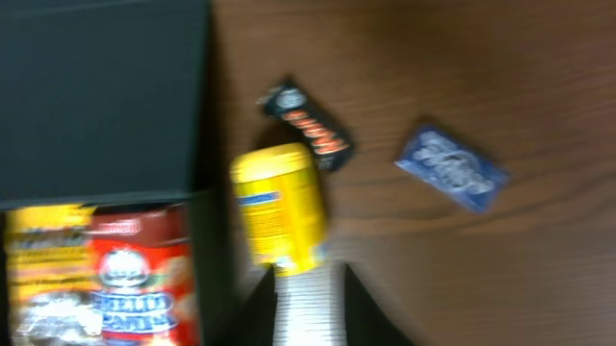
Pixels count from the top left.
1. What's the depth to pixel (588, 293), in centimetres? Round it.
approx. 26cm
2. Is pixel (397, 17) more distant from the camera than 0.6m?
no
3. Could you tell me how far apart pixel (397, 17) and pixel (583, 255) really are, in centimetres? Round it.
approx. 25cm
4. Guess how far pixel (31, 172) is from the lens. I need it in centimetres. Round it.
approx. 22cm
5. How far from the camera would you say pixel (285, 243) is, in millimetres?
approx. 221mm
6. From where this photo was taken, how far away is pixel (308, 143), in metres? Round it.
approx. 0.27m
